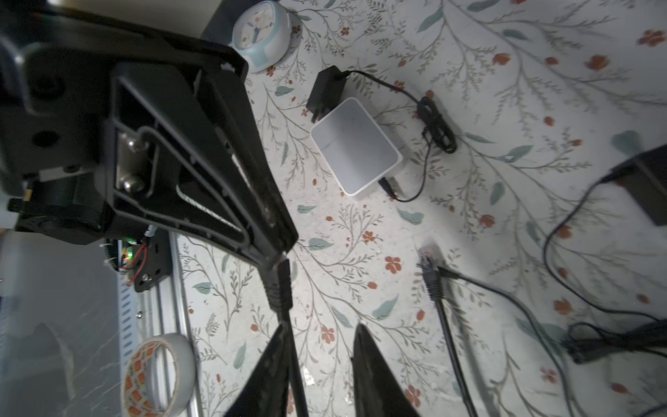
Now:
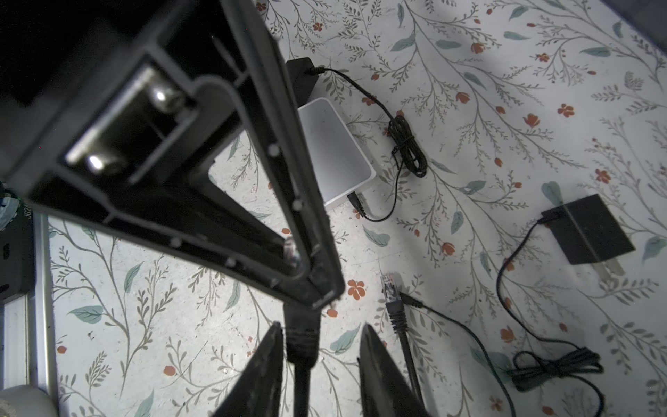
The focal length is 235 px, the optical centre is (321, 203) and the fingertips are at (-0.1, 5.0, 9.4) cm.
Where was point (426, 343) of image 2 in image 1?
[465, 313]
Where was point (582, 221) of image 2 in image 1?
[660, 173]
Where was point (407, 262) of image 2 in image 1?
[442, 237]
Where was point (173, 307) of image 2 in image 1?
[253, 282]
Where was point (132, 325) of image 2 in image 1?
[229, 295]
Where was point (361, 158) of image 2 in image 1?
[388, 145]
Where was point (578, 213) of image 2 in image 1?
[656, 164]
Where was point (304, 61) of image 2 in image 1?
[332, 69]
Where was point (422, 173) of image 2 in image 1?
[452, 149]
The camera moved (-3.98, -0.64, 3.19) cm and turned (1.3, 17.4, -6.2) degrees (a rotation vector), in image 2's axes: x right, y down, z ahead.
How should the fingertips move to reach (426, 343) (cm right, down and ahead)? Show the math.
In image 1: (465, 313)
Lens distortion: small
With the camera's turn undone = (465, 313) rotated by (-1.3, -17.4, 6.2) degrees = (370, 316)
Disparity in x = 370 - 426 = -56 px
Pixels from centre = 370 - 321 = 49 px
Depth = (focal length * move right - pixels from centre * move ahead) / disparity = (235 * (-3.98) - 49 * 3.19) / (-56) = (-935.3 - 156.31) / (-56) = -1091.61 / (-56) = 19.5 cm
Right of the camera ~ 8.8 cm
Down from the camera ~ 11.0 cm
From the fingertips = (right, down, depth) - fingertips = (8.8, 11.0, 19.5) - (-0.1, 5.0, 9.4) = (8.9, 6.0, 10.1) cm
Between the fingers? no
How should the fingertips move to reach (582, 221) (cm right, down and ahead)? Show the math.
In image 1: (660, 173)
Lens distortion: small
With the camera's turn undone = (660, 173) rotated by (-1.3, -17.4, 6.2) degrees = (504, 209)
Disparity in x = 504 - 582 = -78 px
Pixels from centre = 504 - 321 = 183 px
Depth = (focal length * move right - pixels from centre * move ahead) / disparity = (235 * (-3.98) - 183 * 3.19) / (-78) = (-935.3 - 583.77) / (-78) = -1519.07 / (-78) = 19.5 cm
Right of the camera ~ 21.8 cm
Down from the camera ~ 1.4 cm
From the fingertips = (right, down, depth) - fingertips = (21.8, 1.4, 19.5) - (-0.1, 5.0, 9.4) = (21.9, -3.6, 10.1) cm
Between the fingers? no
